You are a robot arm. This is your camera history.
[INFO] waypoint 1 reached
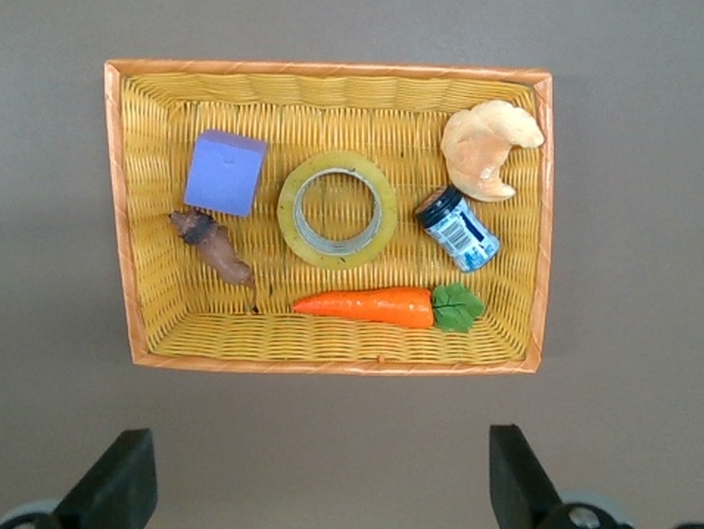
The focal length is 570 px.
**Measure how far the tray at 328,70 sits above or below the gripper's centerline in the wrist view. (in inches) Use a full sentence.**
The gripper's vertical error to the tray at 328,70, expressed in its own frame, is 6.2 inches up.

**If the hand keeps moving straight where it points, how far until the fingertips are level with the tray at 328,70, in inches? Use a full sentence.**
Projected onto the approach axis, the distance from the fingertips to the tray at 328,70 comes to 13.7 inches.

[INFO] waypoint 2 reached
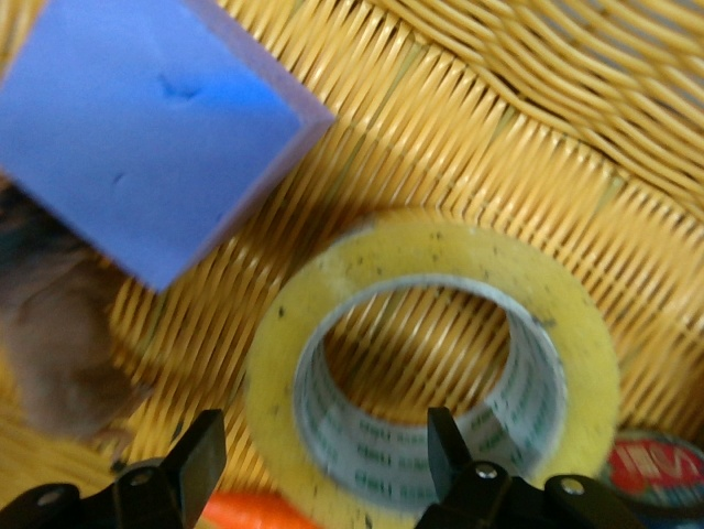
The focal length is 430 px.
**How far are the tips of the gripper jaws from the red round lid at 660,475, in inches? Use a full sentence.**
From the end effector fingertips to the red round lid at 660,475 it is 4.8 inches.

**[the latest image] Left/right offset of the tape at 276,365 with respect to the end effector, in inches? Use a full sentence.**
Relative to the jaws, the side-to-side position of the tape at 276,365 is 0.5 inches to the left.

